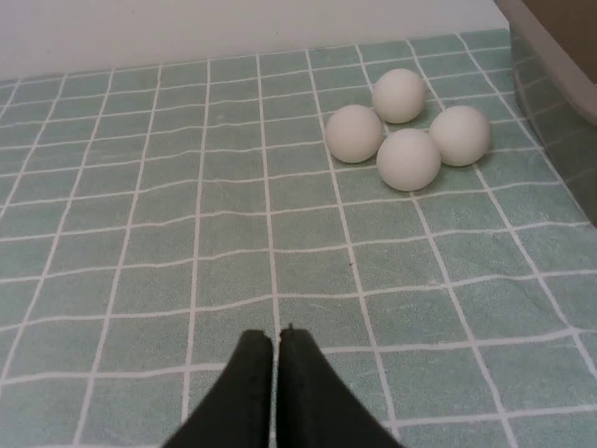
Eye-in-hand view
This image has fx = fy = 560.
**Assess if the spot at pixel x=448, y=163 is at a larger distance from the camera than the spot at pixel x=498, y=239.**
Yes

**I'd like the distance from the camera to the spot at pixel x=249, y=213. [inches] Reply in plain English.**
The depth of the spot at pixel x=249, y=213 is 14.4 in.

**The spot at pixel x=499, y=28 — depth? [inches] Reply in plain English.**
The spot at pixel x=499, y=28 sits 21.9 in from the camera.

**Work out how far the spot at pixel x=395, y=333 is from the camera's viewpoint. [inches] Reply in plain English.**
The camera is separated from the spot at pixel x=395, y=333 by 11.4 in.

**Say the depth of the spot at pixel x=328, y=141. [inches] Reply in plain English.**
Measured from the camera, the spot at pixel x=328, y=141 is 15.8 in away.

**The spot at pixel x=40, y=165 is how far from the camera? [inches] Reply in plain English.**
The camera is separated from the spot at pixel x=40, y=165 by 16.5 in.

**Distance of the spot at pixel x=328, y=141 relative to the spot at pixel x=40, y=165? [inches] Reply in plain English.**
From the spot at pixel x=40, y=165 to the spot at pixel x=328, y=141 it is 8.6 in.

